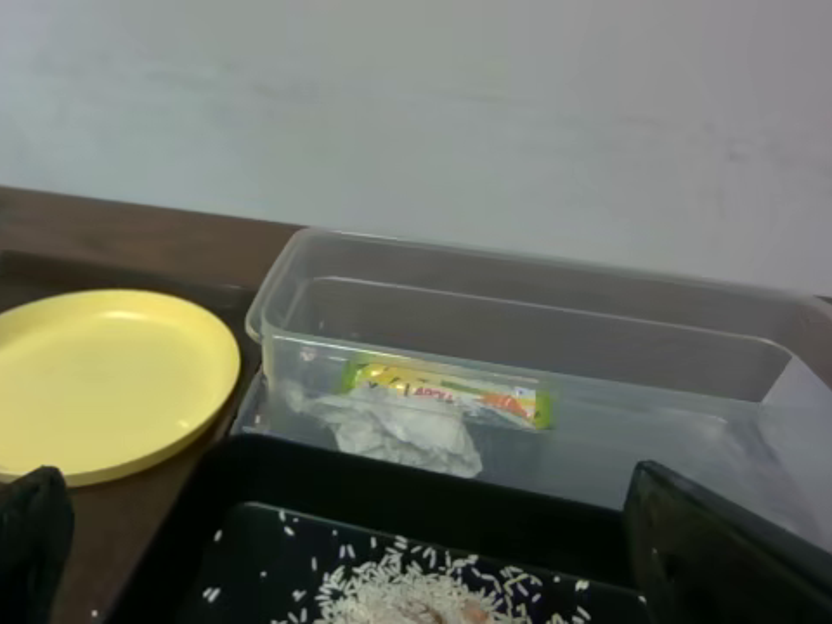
what's the side-to-side gap from the fingers to the yellow plate near (82,387)
Give it in cm. Format: JSON Positive means right.
Answer:
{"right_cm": -16.5}
I need the approach-axis distance from the fingertips to the yellow plate near (82,387). Give it in cm. Format: JSON
Answer:
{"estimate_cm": 23.4}
